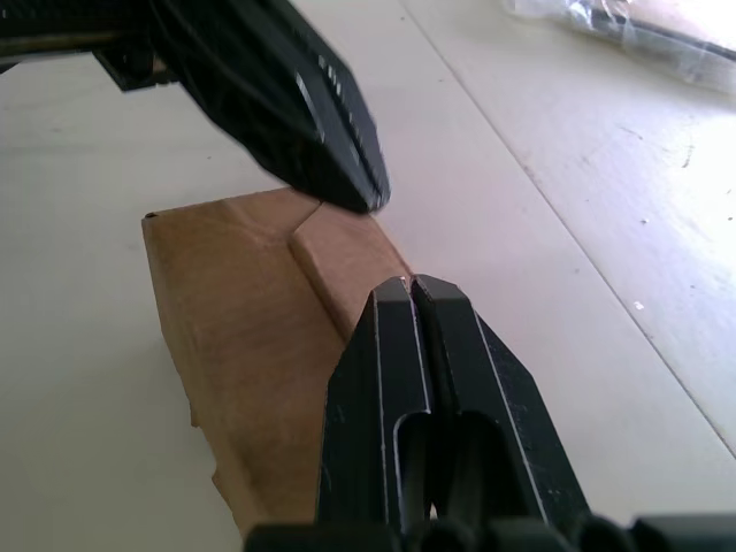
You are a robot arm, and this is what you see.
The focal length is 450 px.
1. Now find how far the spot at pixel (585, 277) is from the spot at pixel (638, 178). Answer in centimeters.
11.2
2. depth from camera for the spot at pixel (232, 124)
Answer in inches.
4.0
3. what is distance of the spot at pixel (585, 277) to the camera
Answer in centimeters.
23.8
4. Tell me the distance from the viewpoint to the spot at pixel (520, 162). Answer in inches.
11.3
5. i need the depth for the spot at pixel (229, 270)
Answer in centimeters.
12.2
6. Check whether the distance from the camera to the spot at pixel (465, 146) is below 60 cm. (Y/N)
Y
